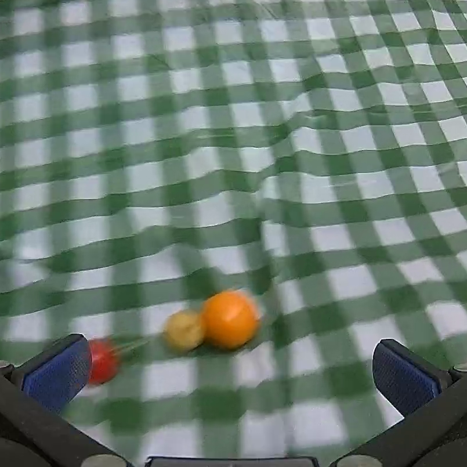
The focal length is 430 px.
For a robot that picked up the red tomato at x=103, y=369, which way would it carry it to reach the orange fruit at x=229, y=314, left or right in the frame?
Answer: right
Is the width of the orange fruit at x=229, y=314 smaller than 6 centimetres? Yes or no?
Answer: yes
